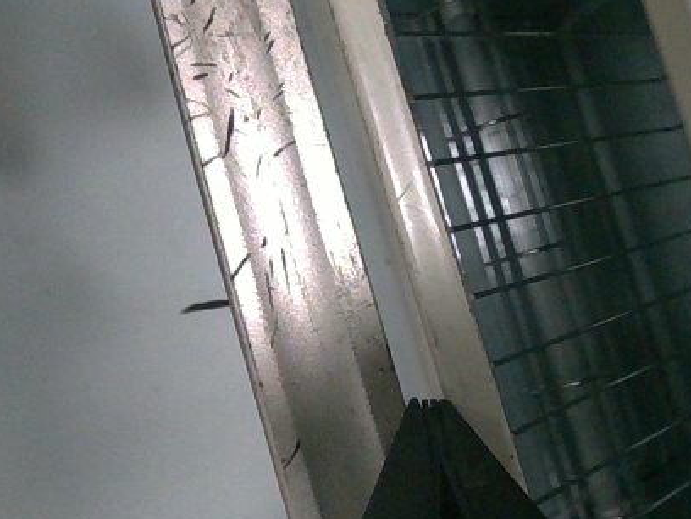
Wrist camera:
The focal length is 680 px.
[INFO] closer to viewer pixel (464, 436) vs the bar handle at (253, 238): pixel (464, 436)
